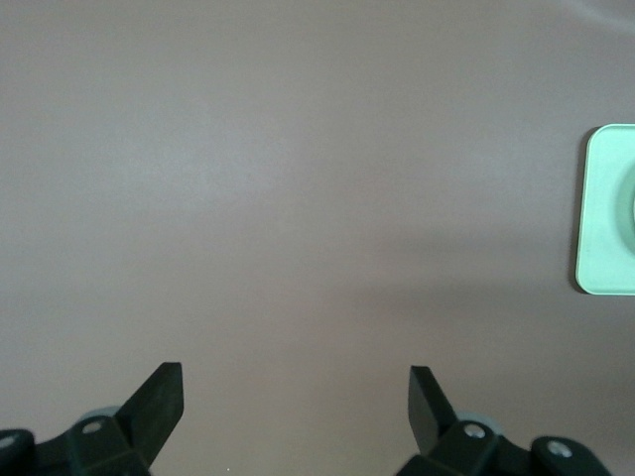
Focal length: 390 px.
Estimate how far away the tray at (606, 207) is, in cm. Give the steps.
Physical size ≈ 26.5 cm
Opposite edges: (604, 126), (604, 295)
Size in pixels = 295 - 126 = 169 px
Distance from the camera = focal length * physical size / size in pixels = 390 * 26.5 / 169 = 61.2 cm
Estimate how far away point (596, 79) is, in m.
0.58
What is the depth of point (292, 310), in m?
0.63
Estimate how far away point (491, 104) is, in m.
0.59
